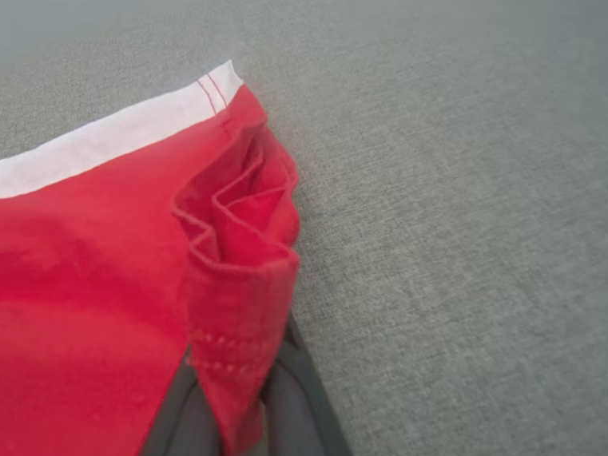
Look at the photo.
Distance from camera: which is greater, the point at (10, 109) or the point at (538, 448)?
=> point at (10, 109)
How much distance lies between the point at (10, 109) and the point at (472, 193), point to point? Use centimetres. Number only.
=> 25.1
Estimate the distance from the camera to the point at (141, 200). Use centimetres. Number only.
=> 13.6
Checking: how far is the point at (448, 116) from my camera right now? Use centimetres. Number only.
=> 16.2
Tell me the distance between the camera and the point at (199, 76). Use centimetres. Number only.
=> 20.2
